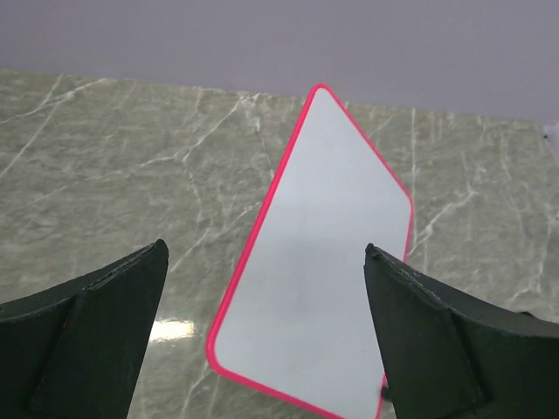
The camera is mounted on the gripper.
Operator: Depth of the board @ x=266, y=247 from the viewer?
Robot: About 32.6 centimeters from the camera.
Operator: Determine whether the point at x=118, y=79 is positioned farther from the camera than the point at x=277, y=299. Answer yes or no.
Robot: Yes.
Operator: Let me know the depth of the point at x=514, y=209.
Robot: It's roughly 65.1 centimeters from the lens.
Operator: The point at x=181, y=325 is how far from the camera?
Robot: Its depth is about 44.2 centimeters.
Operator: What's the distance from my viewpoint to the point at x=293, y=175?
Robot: 36.6 centimeters.
